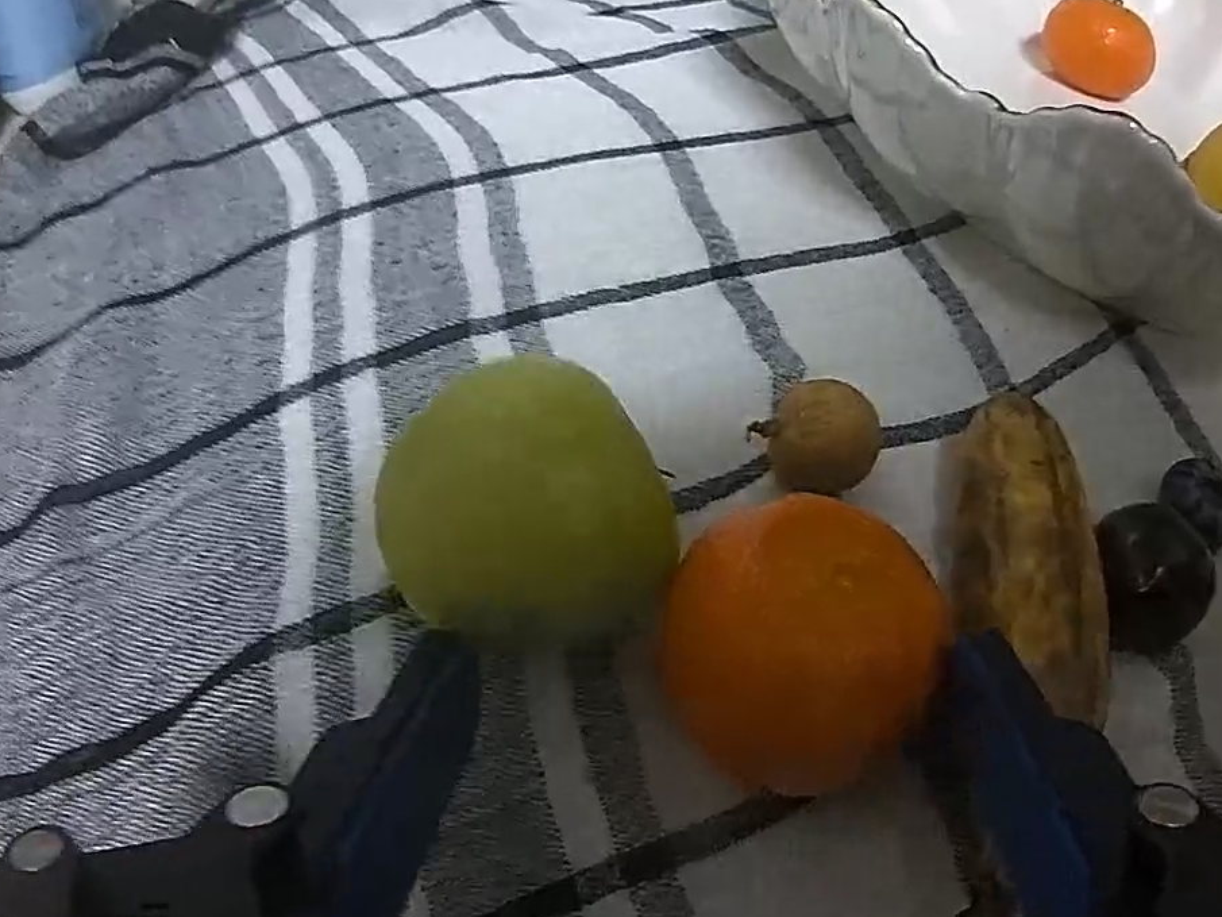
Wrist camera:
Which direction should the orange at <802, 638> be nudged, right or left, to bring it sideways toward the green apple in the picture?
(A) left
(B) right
(A) left

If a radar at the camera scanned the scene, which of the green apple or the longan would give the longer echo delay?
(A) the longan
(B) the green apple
(A) the longan

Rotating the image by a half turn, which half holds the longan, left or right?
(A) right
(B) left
(B) left

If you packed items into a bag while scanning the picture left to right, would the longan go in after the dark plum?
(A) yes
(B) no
(B) no

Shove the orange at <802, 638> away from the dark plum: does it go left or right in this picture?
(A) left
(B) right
(A) left

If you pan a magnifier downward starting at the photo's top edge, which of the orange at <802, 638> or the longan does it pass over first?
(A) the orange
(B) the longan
(B) the longan

